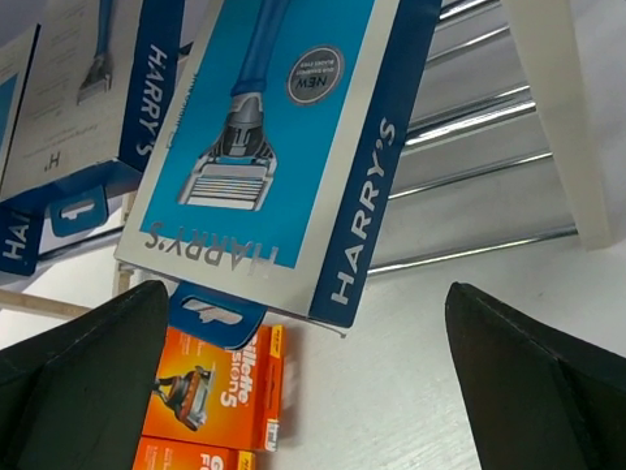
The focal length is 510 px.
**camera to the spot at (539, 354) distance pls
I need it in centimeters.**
I'd estimate 8.9 cm.

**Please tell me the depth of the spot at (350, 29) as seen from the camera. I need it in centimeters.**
Somewhere near 20.7 cm.

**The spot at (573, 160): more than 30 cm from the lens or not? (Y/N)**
N

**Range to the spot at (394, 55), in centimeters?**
Depth: 20.2 cm.

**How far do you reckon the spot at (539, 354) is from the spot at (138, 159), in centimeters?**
Roughly 23.9 cm.

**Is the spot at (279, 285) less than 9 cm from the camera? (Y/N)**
N

